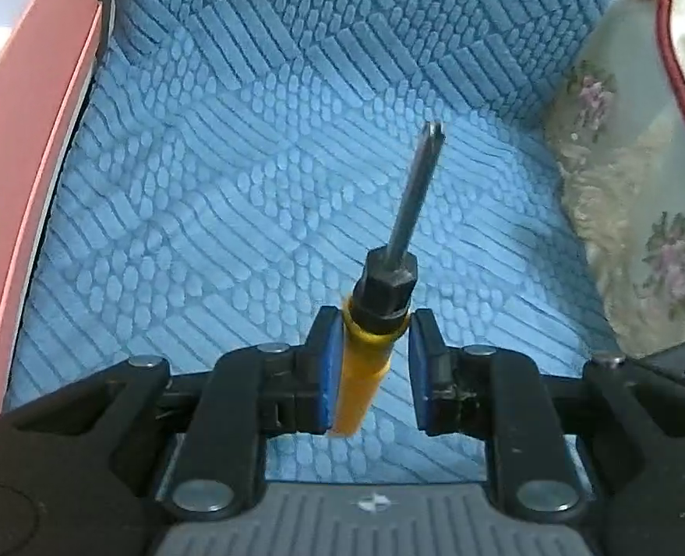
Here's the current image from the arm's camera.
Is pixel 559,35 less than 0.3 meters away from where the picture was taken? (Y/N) N
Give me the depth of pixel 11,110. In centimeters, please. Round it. 22
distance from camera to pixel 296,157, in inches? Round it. 16
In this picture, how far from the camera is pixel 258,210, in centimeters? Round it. 36
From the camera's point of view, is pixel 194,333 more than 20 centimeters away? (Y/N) Y
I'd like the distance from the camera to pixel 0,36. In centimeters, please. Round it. 36
